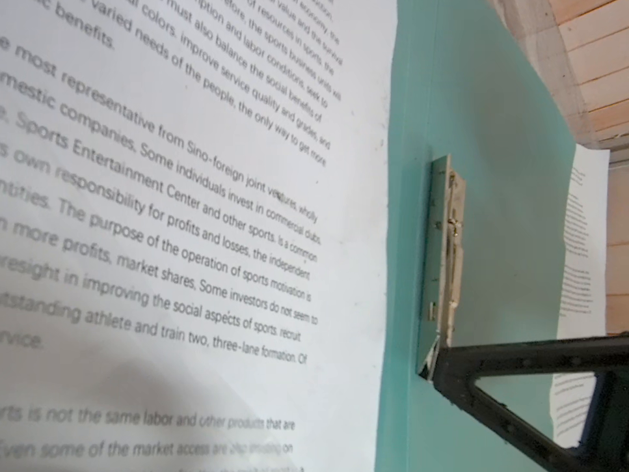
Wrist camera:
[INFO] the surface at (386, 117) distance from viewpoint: 195 mm
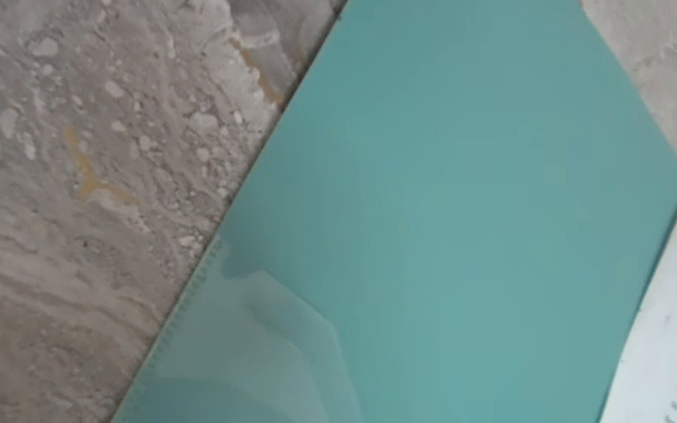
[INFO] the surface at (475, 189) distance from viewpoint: 178 mm
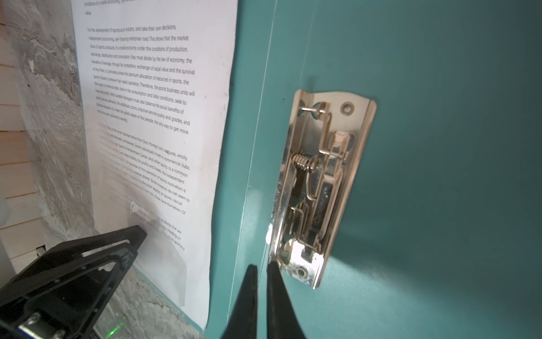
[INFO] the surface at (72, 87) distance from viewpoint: 223 mm
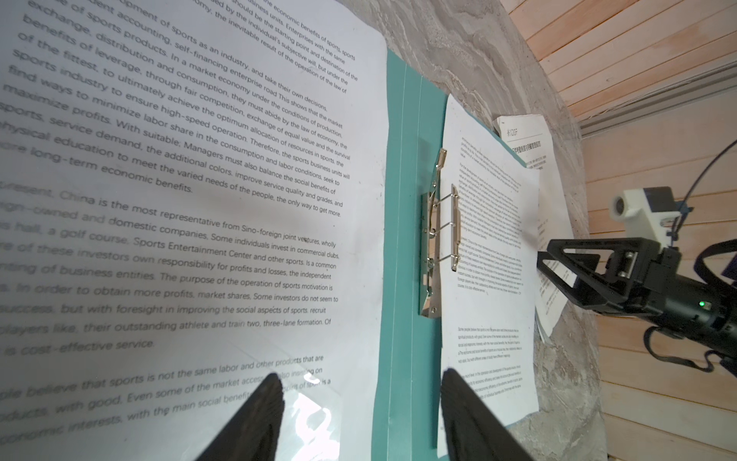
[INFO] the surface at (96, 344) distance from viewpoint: 97 mm
